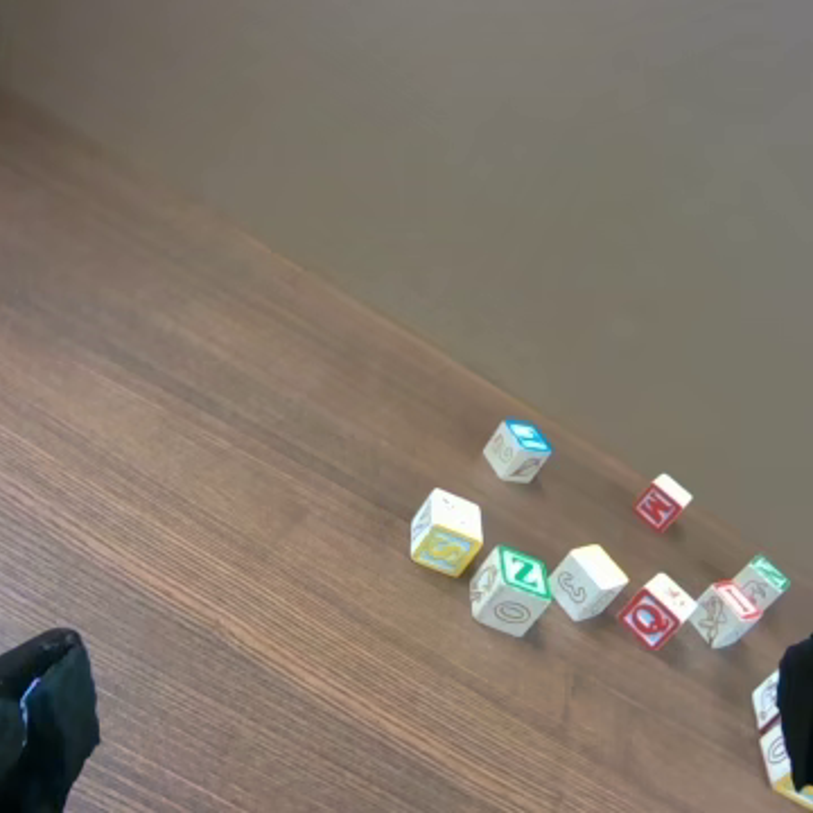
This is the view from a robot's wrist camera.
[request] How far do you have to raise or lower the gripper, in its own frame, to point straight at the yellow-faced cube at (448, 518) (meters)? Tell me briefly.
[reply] It's 0.15 m down.
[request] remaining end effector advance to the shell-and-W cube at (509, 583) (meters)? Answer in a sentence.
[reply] The remaining forward travel before the fingers are even with the shell-and-W cube at (509, 583) is 0.22 m.
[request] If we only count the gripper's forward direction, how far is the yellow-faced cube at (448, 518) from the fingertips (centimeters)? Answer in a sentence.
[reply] Projected onto the approach axis, the distance from the fingertips to the yellow-faced cube at (448, 518) comes to 25 cm.
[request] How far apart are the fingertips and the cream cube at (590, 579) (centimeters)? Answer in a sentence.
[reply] The separation between the fingertips and the cream cube at (590, 579) measures 34 cm.
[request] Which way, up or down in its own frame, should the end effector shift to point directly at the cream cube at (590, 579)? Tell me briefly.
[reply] Move down.
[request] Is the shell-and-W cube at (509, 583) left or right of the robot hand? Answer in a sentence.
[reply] Aligning the TCP with the shell-and-W cube at (509, 583) requires a shift to the right.
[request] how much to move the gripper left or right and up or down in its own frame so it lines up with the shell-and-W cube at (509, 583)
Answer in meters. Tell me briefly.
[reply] It's 0.03 m right and 0.17 m down.
